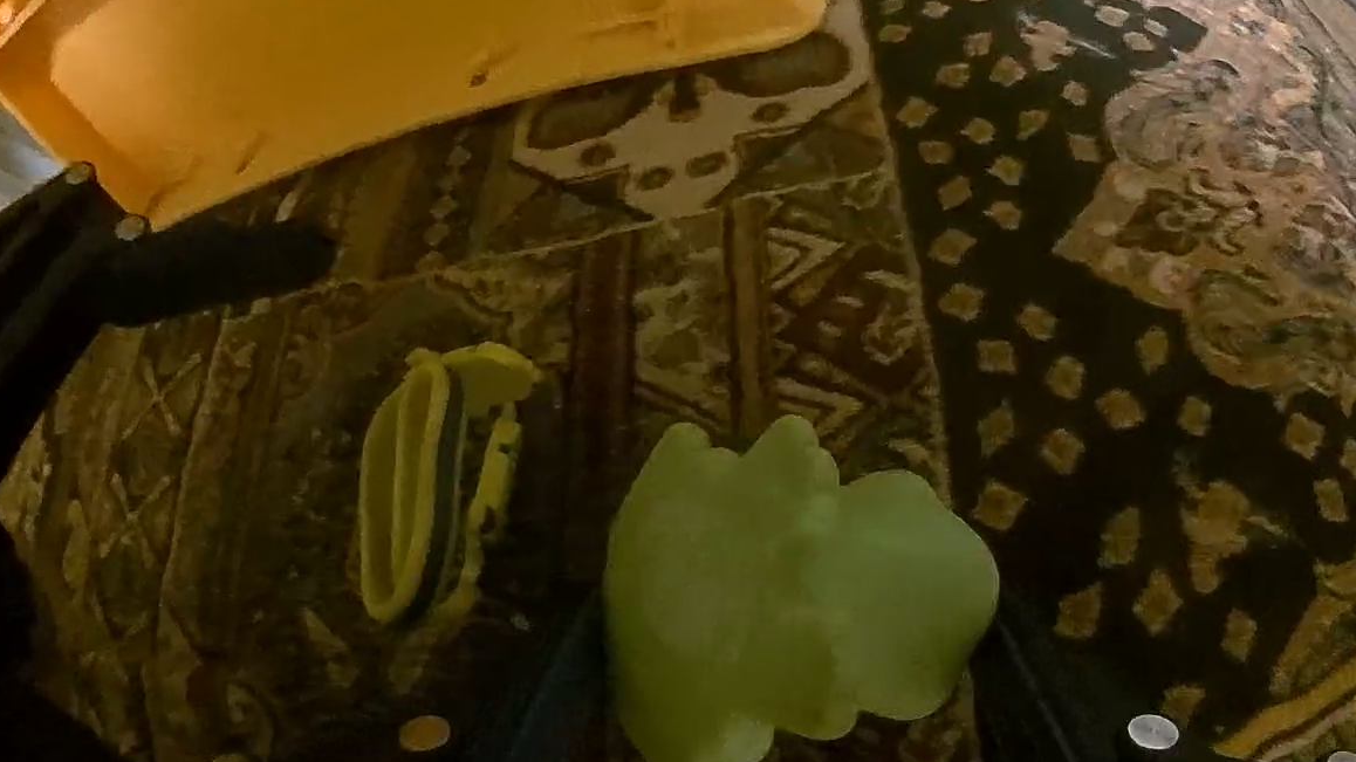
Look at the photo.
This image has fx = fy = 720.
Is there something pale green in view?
Yes, there is a pale green lumpy object near the bottom of the photo.
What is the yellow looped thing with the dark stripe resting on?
It is resting on a patterned fabric surface.
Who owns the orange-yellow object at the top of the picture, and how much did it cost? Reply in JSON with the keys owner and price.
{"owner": "can't tell from the photo", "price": "can't tell from the photo"}
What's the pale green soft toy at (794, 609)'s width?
55 millimetres
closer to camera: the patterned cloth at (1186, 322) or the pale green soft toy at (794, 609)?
the pale green soft toy
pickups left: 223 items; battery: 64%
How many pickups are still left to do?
223 items
